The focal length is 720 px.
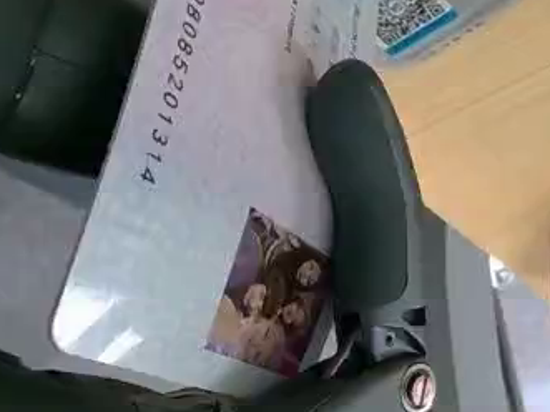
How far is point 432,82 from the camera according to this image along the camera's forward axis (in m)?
0.245

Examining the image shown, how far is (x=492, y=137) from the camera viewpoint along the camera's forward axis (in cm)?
26.9

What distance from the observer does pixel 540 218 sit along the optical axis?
1.051 ft

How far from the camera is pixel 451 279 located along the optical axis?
133.2 cm

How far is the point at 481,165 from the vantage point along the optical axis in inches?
11.23

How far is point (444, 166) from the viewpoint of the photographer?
0.284 meters

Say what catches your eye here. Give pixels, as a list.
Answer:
- card (215,165)

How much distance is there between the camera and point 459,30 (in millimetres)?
186
